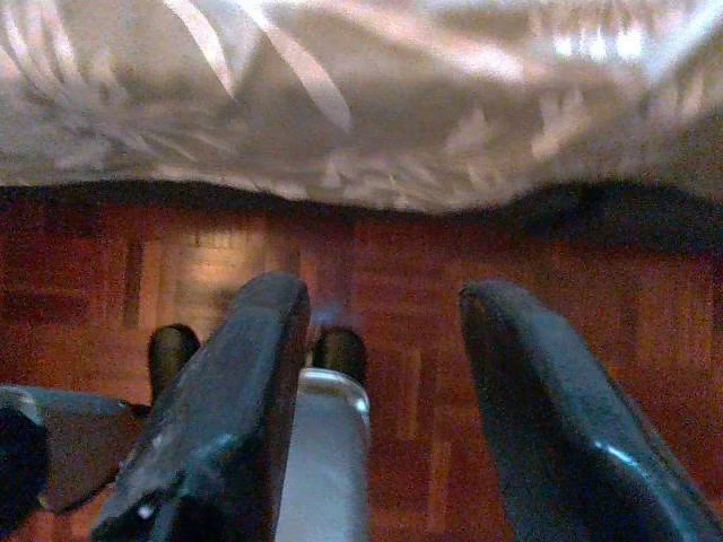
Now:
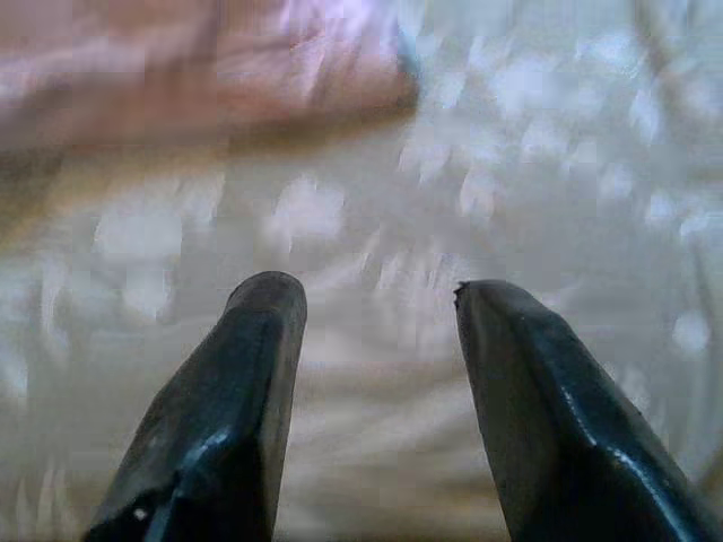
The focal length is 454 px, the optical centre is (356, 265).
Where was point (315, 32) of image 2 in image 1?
out of view
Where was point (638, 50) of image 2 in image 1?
out of view
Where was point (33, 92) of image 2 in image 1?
out of view
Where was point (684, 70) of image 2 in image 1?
out of view
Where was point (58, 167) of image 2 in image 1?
out of view
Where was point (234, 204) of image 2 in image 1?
out of view
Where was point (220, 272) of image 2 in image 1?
out of view
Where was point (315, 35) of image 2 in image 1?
out of view
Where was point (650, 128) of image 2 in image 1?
out of view
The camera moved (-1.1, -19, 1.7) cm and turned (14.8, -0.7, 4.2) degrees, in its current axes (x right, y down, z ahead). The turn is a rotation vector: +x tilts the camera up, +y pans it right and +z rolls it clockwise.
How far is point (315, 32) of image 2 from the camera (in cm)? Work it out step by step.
Same point in image 1: out of view, so can't triangulate
Estimated depth ≈ 27.8 cm
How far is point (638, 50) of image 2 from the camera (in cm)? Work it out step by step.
Same point in image 1: out of view, so can't triangulate
Estimated depth ≈ 31.5 cm
